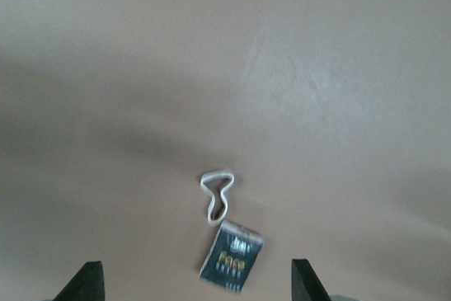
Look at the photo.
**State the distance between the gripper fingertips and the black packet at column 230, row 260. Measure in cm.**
22.5 cm.

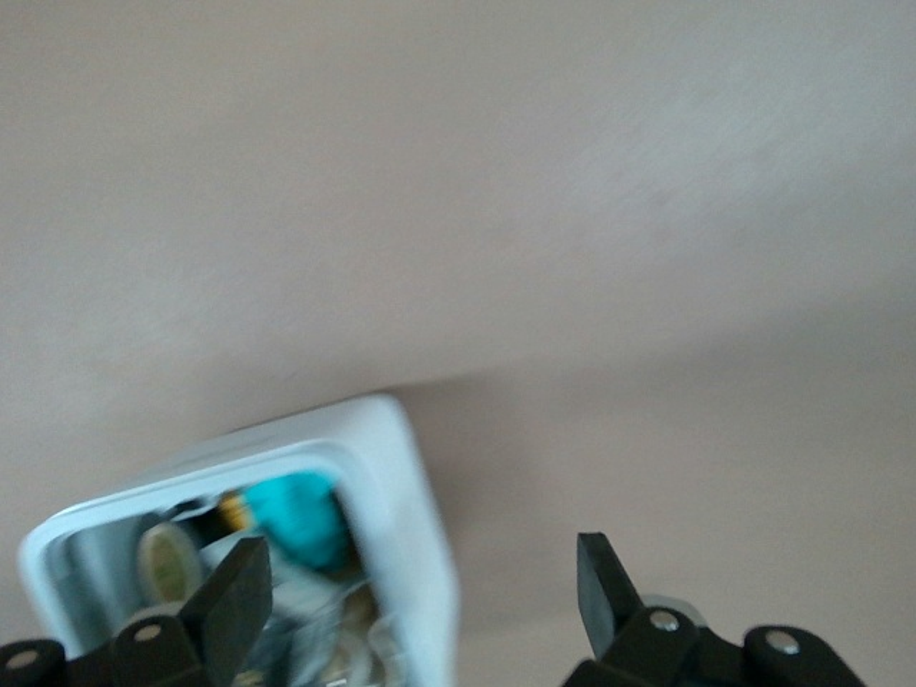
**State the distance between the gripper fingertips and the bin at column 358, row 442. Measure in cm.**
7.6 cm.

